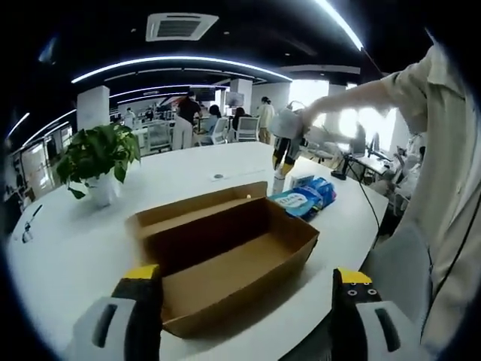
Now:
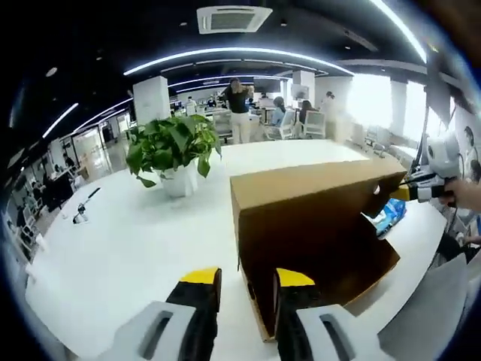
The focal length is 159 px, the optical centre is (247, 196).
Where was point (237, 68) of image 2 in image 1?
[178, 77]
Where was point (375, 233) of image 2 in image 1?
[287, 214]
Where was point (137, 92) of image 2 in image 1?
[80, 103]
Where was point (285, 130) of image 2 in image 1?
[217, 137]
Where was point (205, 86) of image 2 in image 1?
[145, 96]
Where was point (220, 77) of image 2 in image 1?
[160, 87]
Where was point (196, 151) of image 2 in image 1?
[116, 158]
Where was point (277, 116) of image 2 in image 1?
[210, 125]
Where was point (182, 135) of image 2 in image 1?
[100, 143]
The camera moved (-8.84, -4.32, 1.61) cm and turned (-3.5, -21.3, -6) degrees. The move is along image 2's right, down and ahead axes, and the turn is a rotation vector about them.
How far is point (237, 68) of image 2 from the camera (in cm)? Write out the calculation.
In image 1: (178, 77)
Lens distortion: too large to triangulate
Depth ≈ 416.9 cm
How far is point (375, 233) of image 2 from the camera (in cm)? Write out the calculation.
In image 1: (287, 214)
Lens distortion: too large to triangulate
Depth ≈ 26.2 cm
